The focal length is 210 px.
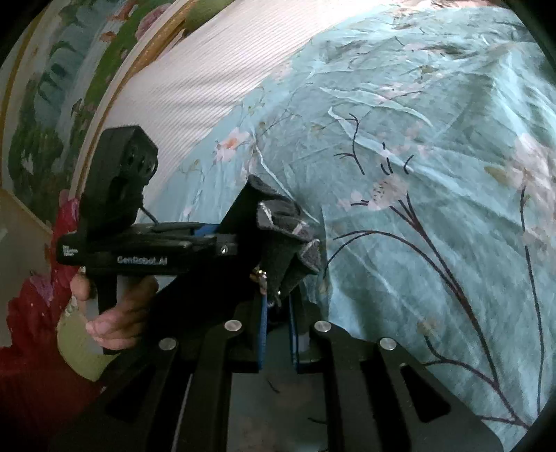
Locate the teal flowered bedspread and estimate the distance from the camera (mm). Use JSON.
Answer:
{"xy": [434, 139], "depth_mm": 88}

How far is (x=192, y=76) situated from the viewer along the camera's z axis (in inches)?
17.51

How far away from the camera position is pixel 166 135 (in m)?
0.540

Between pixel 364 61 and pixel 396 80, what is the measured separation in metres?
0.118

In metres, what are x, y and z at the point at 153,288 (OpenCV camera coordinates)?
(-0.098, 0.046, 0.146)

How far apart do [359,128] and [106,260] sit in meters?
0.206

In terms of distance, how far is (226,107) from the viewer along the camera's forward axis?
52.1cm

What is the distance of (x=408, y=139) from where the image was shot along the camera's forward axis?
105mm

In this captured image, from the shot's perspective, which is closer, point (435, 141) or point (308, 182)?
point (435, 141)

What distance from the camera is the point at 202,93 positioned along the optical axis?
481 mm

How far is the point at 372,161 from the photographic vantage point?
0.400 feet

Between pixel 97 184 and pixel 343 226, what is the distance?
15.9 centimetres

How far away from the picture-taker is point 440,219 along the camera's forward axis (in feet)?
0.240

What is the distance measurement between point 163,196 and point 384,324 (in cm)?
68.0

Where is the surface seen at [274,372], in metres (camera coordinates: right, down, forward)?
(-0.001, 0.082, 0.103)

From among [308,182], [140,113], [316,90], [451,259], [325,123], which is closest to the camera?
[451,259]

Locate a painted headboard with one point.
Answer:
[70,87]

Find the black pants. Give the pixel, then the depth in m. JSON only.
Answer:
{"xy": [278, 223], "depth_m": 0.108}

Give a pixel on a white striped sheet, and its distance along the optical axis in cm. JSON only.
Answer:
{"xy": [215, 70], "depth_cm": 44.5}

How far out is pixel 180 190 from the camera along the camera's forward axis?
20.44 inches
